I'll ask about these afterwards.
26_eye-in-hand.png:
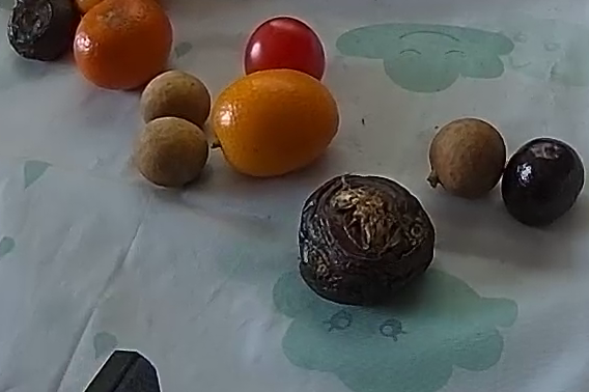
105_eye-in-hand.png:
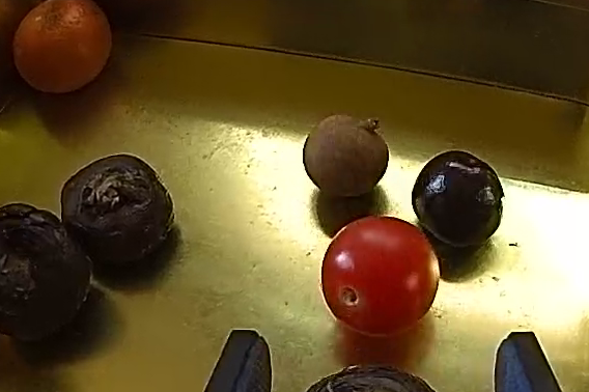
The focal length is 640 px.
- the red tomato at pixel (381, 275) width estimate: 3.0 cm
